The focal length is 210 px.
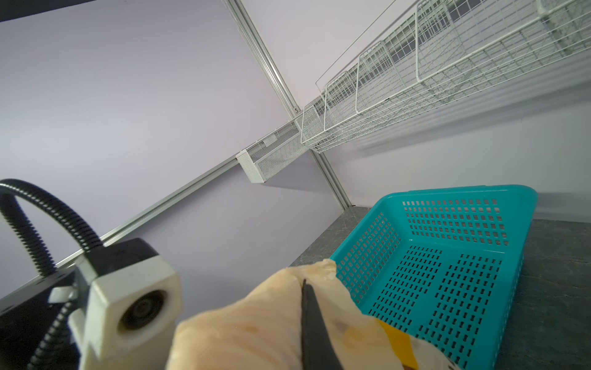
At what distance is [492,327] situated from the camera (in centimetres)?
18.9

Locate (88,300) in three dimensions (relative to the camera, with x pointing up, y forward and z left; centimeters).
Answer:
(-4.8, 8.7, 8.9)

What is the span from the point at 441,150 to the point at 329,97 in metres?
0.310

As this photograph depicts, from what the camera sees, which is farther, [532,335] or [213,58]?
[213,58]

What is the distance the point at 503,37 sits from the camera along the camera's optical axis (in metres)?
0.185

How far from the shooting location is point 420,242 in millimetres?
460

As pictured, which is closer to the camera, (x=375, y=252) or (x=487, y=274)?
(x=487, y=274)

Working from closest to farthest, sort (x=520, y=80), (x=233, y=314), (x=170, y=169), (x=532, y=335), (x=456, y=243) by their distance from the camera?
(x=233, y=314) → (x=532, y=335) → (x=520, y=80) → (x=456, y=243) → (x=170, y=169)

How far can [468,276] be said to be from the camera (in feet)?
1.128

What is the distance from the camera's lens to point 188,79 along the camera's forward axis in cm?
65.4

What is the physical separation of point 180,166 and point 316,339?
0.674 m

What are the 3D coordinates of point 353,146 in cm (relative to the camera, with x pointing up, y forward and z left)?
(9.6, 67.9, -18.0)

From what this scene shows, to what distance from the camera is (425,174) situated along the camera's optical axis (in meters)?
0.524

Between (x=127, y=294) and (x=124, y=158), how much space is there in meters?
0.630

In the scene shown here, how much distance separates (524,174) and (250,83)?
2.475 feet

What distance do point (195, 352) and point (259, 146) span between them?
68.6 cm

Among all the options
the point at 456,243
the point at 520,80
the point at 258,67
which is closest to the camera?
the point at 520,80

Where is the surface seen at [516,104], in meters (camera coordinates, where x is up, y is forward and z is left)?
(0.112, 0.336, -0.354)

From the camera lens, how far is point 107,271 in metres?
0.094

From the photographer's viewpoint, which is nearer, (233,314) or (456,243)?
(233,314)

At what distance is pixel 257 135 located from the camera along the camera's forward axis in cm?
73.7

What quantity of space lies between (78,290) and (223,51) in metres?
0.782

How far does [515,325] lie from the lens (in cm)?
26.2
